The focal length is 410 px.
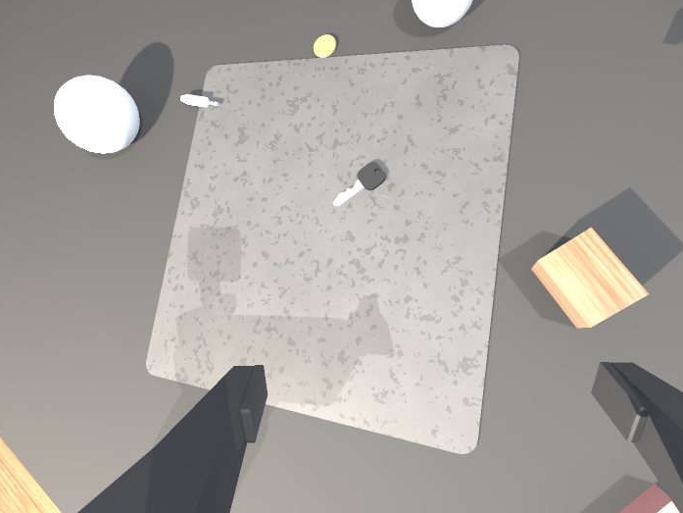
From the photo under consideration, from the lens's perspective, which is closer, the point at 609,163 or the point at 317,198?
the point at 609,163

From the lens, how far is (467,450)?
0.254 metres

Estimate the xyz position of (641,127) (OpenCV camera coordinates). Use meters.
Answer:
(0.189, -0.082, 0.257)

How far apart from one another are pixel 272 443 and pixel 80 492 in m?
0.189

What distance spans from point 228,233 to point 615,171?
11.15 inches

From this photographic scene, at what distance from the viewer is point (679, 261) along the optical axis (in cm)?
23.8

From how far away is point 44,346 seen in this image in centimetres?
38.7

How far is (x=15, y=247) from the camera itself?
0.424 meters

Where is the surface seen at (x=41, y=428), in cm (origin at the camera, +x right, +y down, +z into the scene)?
(-27.5, 15.8, 37.0)

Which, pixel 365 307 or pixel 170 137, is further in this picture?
pixel 170 137

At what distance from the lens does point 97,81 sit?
0.347 m

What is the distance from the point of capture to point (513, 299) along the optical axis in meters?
0.263

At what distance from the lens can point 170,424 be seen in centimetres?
32.8

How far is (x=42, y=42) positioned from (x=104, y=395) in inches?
16.17

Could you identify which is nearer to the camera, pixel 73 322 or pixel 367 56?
pixel 367 56

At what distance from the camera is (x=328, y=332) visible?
297 mm

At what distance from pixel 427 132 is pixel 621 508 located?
0.261 meters

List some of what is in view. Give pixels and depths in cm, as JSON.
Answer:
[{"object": "key", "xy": [363, 182], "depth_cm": 30.6}, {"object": "ball", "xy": [96, 114], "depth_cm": 34.1}, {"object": "plug", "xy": [197, 100], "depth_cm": 36.6}, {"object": "block", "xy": [588, 280], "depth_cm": 22.1}, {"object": "coin", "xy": [324, 46], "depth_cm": 34.0}]
